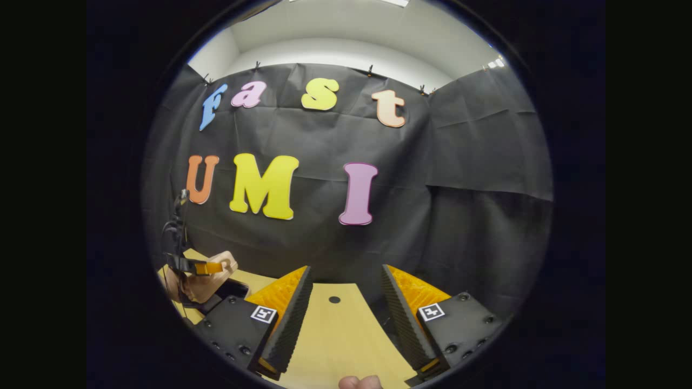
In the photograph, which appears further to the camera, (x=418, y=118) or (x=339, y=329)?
(x=418, y=118)

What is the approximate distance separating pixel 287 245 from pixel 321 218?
22.1 cm

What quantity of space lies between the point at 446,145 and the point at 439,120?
8.41 inches

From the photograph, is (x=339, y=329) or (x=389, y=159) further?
(x=389, y=159)

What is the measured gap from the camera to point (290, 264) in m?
0.82

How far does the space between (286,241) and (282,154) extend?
46.4cm

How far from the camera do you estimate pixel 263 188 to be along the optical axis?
762 millimetres

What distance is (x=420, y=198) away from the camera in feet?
3.04

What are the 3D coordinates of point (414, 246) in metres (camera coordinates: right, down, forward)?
(0.418, 0.232, 0.943)

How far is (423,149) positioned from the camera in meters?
0.92

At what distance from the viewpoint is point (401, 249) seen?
2.993 feet

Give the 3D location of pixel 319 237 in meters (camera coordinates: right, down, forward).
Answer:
(-0.104, 0.142, 0.811)

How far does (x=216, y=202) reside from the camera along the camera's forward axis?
747mm

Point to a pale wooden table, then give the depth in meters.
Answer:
(338,335), 0.475 meters

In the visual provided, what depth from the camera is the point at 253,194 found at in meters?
0.76

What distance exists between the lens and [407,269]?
3.138 feet

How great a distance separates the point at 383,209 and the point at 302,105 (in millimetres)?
747
